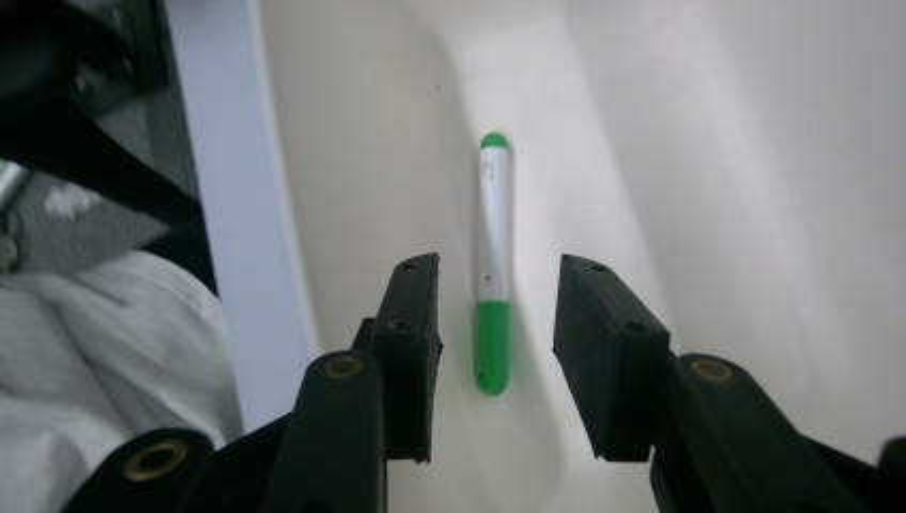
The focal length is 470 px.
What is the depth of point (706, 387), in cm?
6.3
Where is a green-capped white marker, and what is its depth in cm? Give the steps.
Position in the image: (492, 257)
Edges: (490, 392), (495, 133)
Size in the image = √((495 - 490)² + (392 - 133)²) = 259 px
True size ≈ 13.8 cm
Distance from the camera = focal length × true size / size in the image = 470 × 13.8 / 259 = 25.0 cm
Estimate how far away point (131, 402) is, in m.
0.352
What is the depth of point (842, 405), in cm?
20.3
